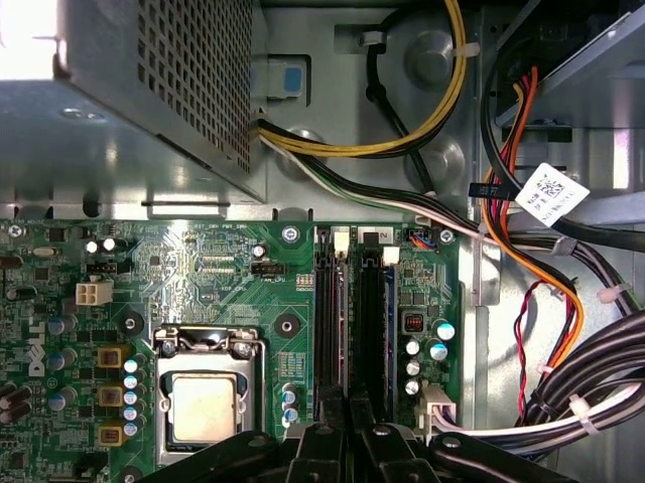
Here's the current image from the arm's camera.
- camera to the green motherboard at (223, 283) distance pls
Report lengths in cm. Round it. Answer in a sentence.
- The green motherboard at (223, 283) has a depth from the camera of 19 centimetres.
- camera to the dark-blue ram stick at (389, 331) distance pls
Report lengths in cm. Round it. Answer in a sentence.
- The dark-blue ram stick at (389, 331) has a depth from the camera of 17 centimetres.
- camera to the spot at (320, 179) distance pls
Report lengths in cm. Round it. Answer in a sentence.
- The spot at (320, 179) has a depth from the camera of 18 centimetres.
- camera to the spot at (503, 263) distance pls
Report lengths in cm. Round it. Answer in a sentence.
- The spot at (503, 263) has a depth from the camera of 19 centimetres.
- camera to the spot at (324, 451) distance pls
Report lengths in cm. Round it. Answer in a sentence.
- The spot at (324, 451) has a depth from the camera of 9 centimetres.
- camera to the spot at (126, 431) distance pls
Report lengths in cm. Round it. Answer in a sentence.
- The spot at (126, 431) has a depth from the camera of 18 centimetres.
